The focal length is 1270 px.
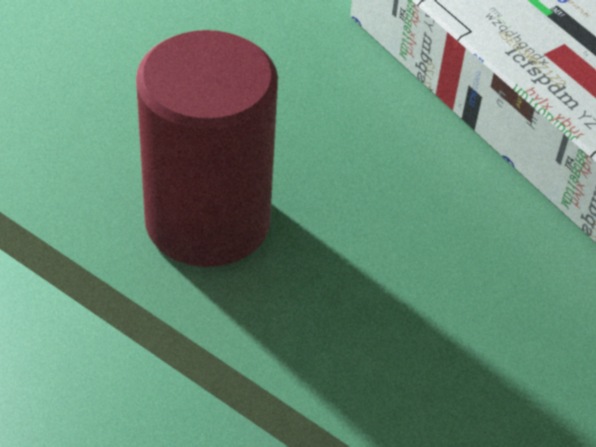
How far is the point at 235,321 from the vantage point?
0.833 ft

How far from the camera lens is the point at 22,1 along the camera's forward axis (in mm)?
312

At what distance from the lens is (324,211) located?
27.4 cm

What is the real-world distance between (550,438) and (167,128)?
0.303 feet

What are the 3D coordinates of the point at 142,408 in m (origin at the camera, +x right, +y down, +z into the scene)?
(-0.051, 0.061, 0.417)

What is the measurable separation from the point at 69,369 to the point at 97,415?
0.021 meters

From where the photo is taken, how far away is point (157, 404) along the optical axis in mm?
418

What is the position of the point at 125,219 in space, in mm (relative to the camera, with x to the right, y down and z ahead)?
(-37, -1, 269)

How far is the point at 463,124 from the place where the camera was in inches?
11.53

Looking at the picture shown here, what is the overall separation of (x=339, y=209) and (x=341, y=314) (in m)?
0.028

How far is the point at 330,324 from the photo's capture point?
255 millimetres

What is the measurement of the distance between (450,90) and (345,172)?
0.108ft

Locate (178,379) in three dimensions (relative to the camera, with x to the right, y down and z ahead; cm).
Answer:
(-4.0, 5.2, 42.4)

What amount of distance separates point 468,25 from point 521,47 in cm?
1.3

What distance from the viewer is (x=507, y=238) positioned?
0.271 meters

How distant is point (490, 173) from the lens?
0.283 meters

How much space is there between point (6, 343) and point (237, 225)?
0.659ft

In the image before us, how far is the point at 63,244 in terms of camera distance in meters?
0.264
